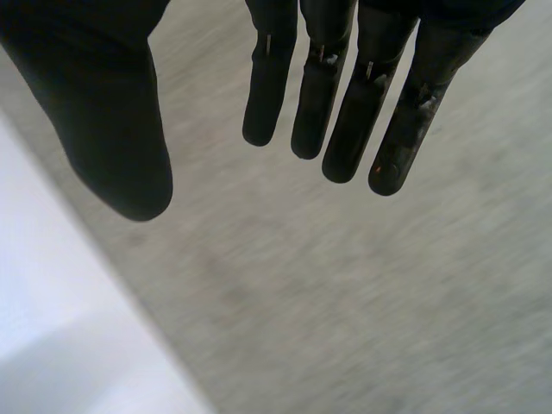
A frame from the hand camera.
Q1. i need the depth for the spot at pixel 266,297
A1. About 58.3cm.

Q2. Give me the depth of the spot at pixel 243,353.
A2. Estimated at 58.7cm.

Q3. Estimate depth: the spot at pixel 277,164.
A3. 57.8cm from the camera.

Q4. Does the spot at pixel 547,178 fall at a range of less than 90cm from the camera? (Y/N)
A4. Y

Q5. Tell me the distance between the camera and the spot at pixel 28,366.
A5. Depth: 38.7cm.

